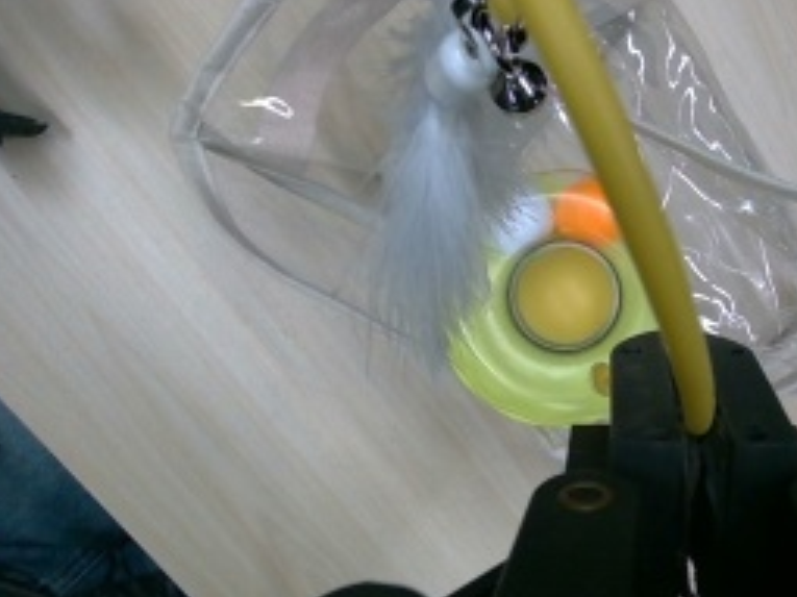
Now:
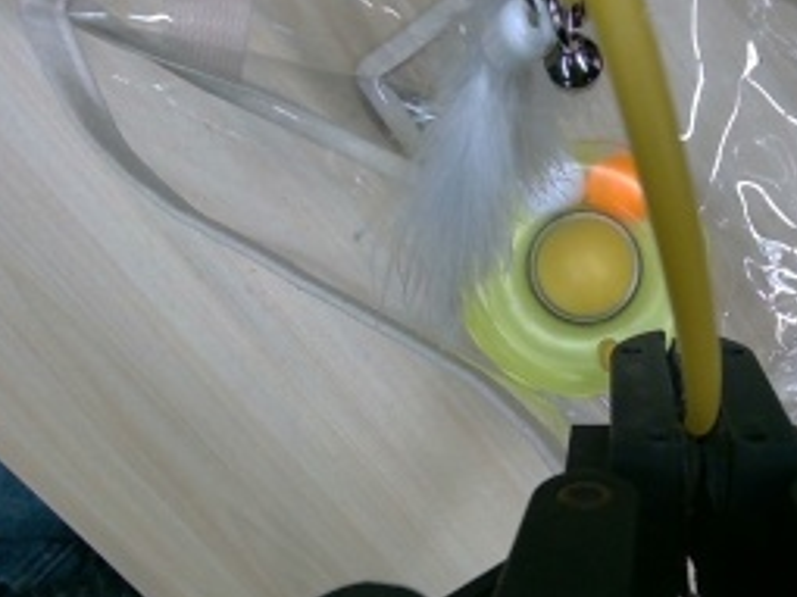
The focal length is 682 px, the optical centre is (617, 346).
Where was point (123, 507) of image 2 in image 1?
[169, 511]
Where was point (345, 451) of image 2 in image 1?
[356, 463]
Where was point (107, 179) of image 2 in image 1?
[177, 245]
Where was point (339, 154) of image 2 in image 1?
[361, 227]
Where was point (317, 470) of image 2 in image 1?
[332, 479]
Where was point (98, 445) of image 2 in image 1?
[152, 458]
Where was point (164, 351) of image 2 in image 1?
[212, 381]
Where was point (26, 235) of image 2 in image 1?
[108, 288]
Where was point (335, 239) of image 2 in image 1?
[356, 292]
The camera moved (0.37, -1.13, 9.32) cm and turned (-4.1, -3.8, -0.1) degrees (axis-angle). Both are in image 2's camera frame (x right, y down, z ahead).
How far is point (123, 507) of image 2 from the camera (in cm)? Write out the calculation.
Match in image 1: (169, 511)
Lens distortion: small
Without the rotation = (169, 511) rotated by (4.1, 3.8, 0.1) degrees = (237, 454)
Parallax in x = 237 - 123 = 114 px
Pixels from centre = 237 - 617 = -380 px
Depth = (focal length · move right - pixels from centre · move ahead) / parallax = (682 · 0.37 - (-380) · 9.32) / 114 = (252.34 - (-3541.6)) / 114 = 3793.94 / 114 = 33.3 cm
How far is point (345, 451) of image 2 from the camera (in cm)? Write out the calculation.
Match in image 1: (356, 463)
Lens distortion: small
Without the rotation = (356, 463) rotated by (4.1, 3.8, 0.1) degrees = (409, 411)
Parallax in x = 409 - 345 = 64 px
Pixels from centre = 409 - 617 = -208 px
Depth = (focal length · move right - pixels from centre · move ahead) / parallax = (682 · 0.37 - (-208) · 9.32) / 64 = (252.34 - (-1938.56)) / 64 = 2190.9 / 64 = 34.2 cm
